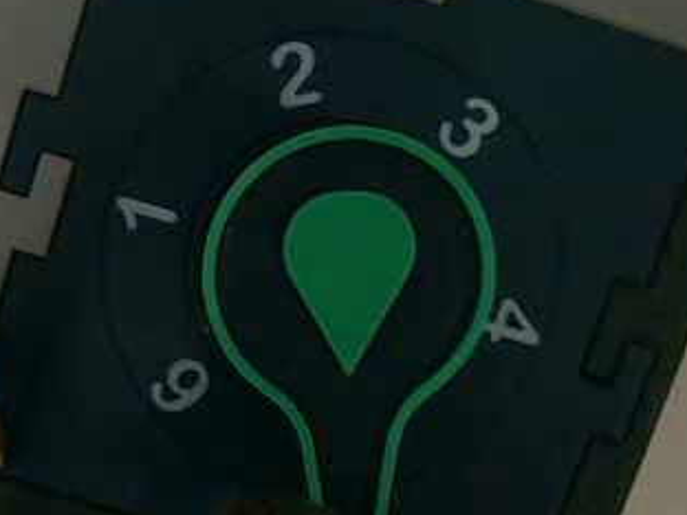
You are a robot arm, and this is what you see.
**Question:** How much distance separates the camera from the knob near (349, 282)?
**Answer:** It's roughly 0.136 m from the lens.

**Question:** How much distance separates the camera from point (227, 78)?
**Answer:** It's roughly 0.152 m from the lens.

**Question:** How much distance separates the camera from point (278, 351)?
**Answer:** It's roughly 0.143 m from the lens.

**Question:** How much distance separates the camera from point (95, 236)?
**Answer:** It's roughly 0.150 m from the lens.

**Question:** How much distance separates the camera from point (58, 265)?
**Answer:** It's roughly 0.149 m from the lens.

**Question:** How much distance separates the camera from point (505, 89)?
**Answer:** It's roughly 0.158 m from the lens.

